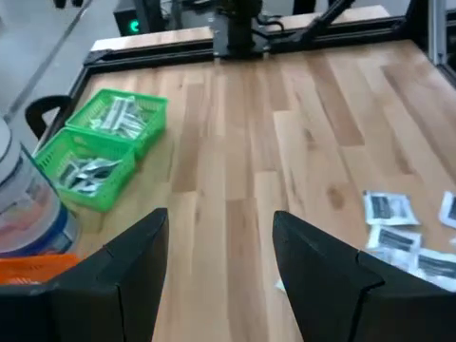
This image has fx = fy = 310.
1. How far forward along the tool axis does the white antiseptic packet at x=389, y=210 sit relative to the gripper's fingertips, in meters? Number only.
0.26
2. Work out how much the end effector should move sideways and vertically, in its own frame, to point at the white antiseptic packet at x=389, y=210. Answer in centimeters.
right 23 / down 12
